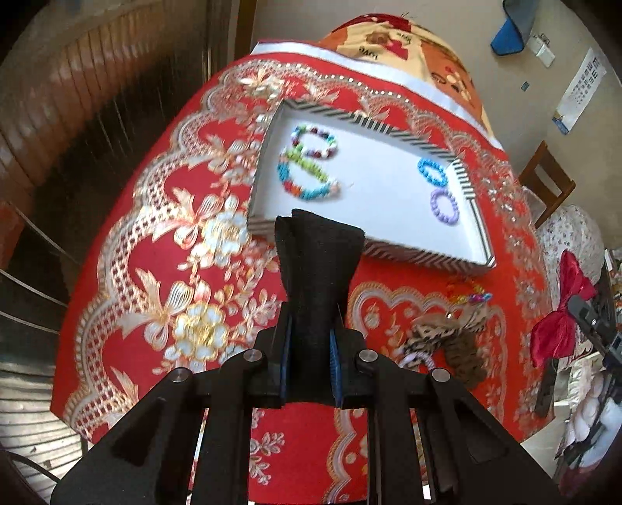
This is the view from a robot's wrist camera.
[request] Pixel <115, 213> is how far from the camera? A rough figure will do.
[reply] about 21 centimeters
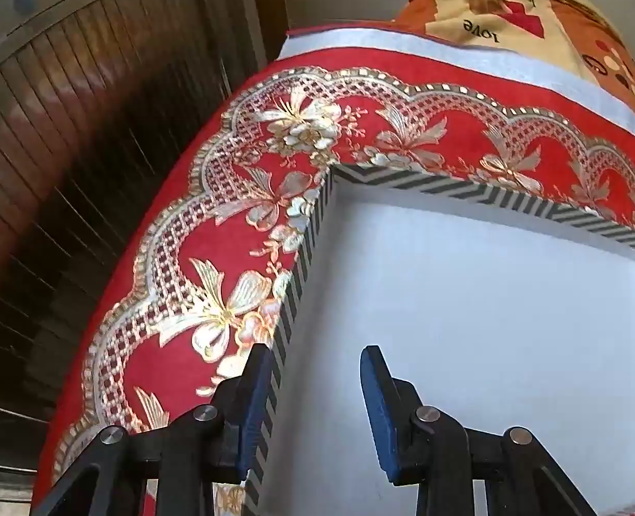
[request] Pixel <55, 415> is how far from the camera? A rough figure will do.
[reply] about 16 centimeters
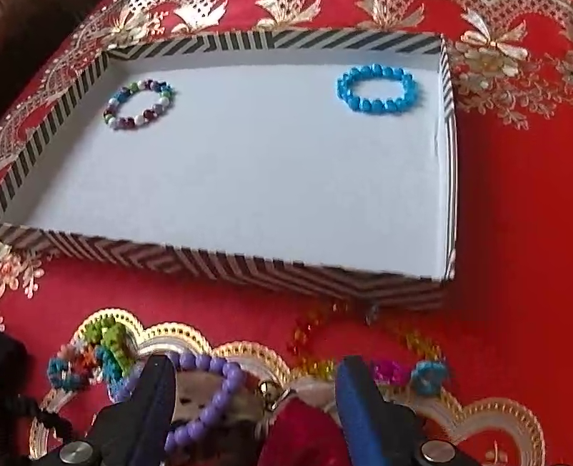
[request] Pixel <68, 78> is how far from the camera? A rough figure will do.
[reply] about 46 centimeters
